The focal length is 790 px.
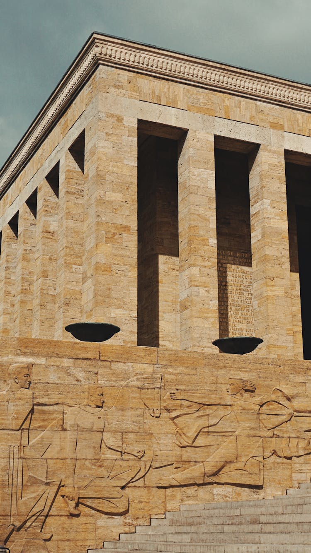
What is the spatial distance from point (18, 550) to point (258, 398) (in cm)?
565

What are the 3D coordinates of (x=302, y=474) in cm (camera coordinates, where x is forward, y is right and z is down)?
(1614, 299, 404)

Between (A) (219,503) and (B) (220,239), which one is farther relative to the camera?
(B) (220,239)

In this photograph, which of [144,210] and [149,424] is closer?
[149,424]

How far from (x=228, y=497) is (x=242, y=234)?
11733mm

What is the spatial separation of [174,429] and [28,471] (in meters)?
2.96

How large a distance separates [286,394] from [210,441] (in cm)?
209

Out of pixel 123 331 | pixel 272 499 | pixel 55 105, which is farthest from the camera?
pixel 55 105

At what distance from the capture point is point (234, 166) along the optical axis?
26.4 meters

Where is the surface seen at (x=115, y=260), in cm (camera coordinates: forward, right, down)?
(2012, -102, -40)

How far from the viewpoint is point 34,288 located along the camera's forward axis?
25750 millimetres

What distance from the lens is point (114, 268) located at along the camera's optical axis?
20047mm

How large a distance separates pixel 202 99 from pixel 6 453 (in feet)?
41.8

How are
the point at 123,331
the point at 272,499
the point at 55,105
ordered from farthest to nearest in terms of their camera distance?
the point at 55,105, the point at 123,331, the point at 272,499

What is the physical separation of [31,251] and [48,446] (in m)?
13.6

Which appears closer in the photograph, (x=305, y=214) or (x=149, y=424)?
(x=149, y=424)

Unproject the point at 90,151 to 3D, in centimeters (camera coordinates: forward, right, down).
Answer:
(2139, -176, -338)

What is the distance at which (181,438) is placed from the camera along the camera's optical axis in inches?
602

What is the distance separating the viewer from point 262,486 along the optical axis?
15.7 m

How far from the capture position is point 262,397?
16.3m

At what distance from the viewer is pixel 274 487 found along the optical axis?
15.8 metres

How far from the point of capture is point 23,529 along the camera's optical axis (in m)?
13.9

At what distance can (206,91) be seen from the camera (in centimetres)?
2297
